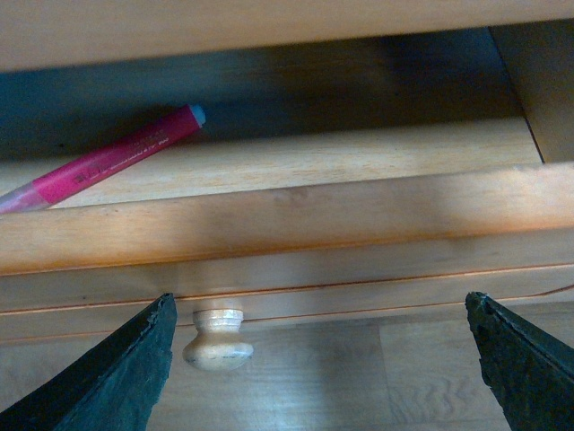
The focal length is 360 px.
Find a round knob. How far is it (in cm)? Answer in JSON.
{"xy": [219, 339], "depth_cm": 11.1}
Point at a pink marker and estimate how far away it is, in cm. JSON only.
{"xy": [108, 162], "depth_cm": 19.0}
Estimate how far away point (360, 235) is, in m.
0.071
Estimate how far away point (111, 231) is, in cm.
7.6
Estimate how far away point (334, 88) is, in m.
0.210
